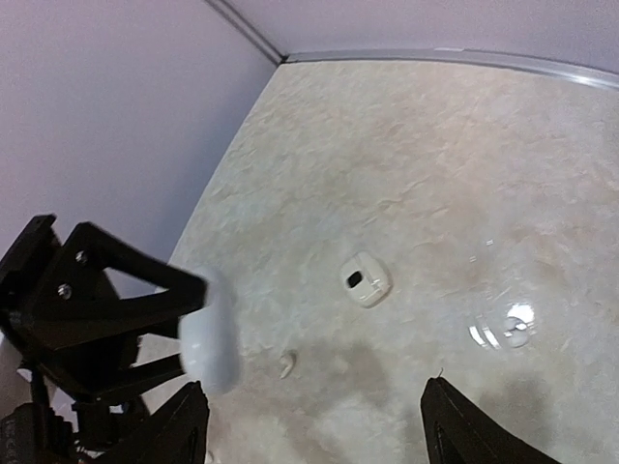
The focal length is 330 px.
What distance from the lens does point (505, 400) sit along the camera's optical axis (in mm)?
221

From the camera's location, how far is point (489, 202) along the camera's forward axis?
0.960 feet

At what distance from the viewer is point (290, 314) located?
15.24 inches

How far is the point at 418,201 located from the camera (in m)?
0.341

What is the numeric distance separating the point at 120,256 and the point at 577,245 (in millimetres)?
339

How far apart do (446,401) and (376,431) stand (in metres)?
0.251

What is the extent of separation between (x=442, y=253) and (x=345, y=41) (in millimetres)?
413

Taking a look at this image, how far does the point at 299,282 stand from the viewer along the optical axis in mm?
397

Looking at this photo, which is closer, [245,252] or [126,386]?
[126,386]

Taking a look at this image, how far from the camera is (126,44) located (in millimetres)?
452

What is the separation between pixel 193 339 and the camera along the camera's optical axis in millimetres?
127

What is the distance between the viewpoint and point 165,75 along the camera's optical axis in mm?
525

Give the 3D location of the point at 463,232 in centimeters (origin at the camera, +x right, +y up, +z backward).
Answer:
(14.9, -0.2, -29.9)

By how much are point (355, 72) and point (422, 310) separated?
37.2 centimetres

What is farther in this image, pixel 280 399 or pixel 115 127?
pixel 115 127

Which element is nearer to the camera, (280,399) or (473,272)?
(473,272)

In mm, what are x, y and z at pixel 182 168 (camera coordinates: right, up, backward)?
(-255, 123, -614)

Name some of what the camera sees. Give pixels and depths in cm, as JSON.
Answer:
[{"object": "case", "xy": [211, 334], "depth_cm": 12.9}]
